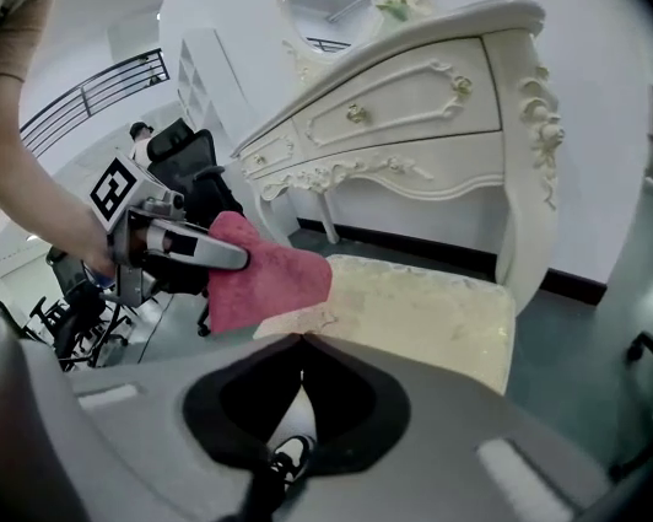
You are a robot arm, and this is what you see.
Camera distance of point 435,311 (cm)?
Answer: Approximately 23 cm
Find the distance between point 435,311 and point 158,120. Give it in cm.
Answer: Approximately 444 cm
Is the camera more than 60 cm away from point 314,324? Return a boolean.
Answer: False
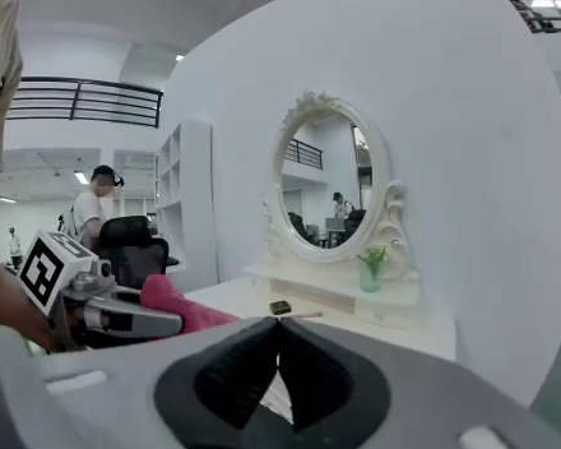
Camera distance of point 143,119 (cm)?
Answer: Approximately 290 cm
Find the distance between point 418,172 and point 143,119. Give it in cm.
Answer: Approximately 427 cm
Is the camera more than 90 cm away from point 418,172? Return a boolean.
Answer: False
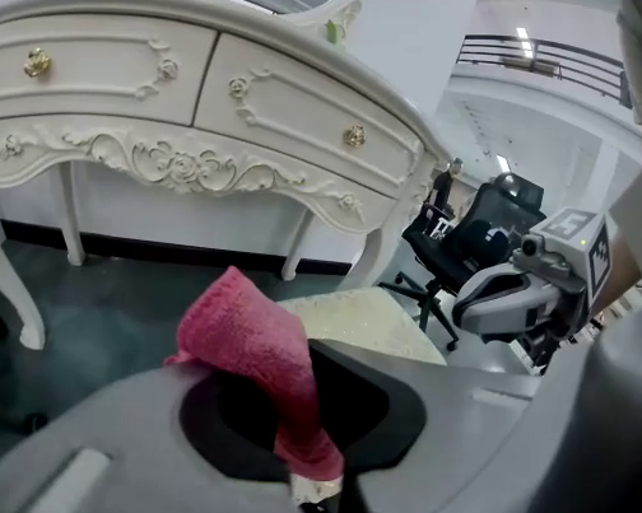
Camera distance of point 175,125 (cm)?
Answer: Approximately 16 cm
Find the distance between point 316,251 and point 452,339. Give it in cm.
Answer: Approximately 118 cm
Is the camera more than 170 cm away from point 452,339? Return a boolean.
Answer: False
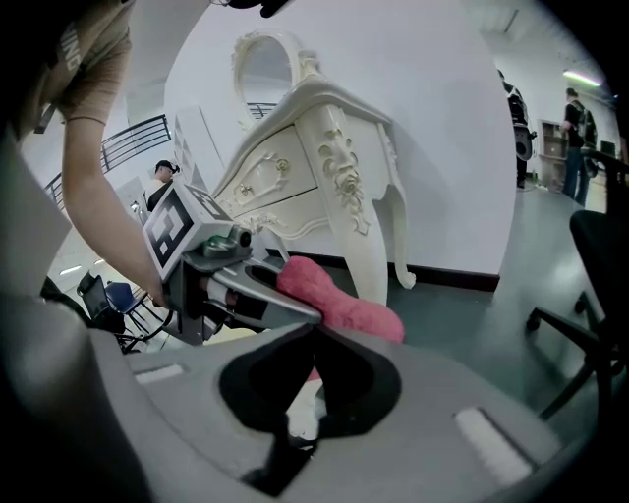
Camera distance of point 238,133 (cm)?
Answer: Approximately 90 cm
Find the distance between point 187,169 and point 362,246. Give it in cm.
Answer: Approximately 228 cm
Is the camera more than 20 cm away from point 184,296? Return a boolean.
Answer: False
